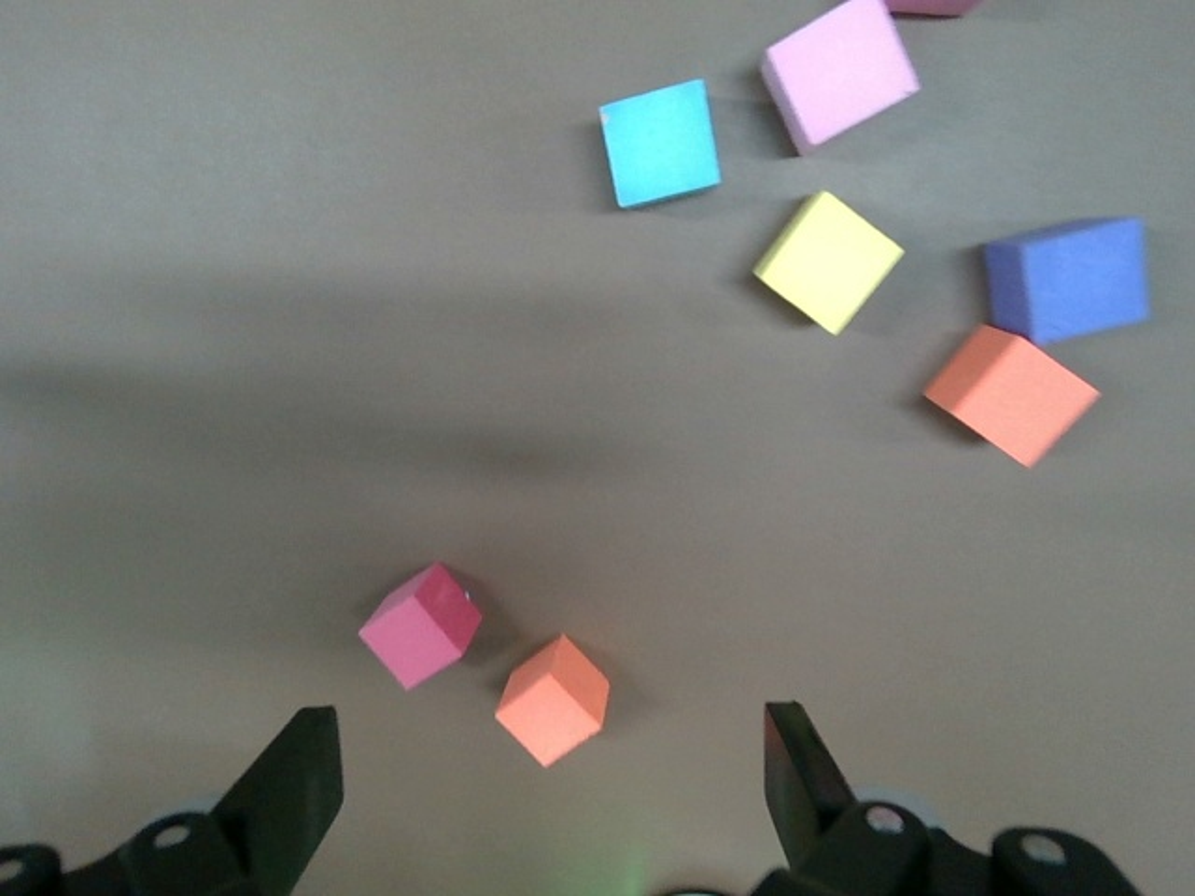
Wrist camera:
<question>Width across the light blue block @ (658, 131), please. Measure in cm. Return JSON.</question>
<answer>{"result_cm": 6.1}</answer>
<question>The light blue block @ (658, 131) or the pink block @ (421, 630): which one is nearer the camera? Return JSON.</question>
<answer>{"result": "light blue block"}</answer>
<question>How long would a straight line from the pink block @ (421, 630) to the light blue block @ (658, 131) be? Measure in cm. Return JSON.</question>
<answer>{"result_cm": 38.0}</answer>
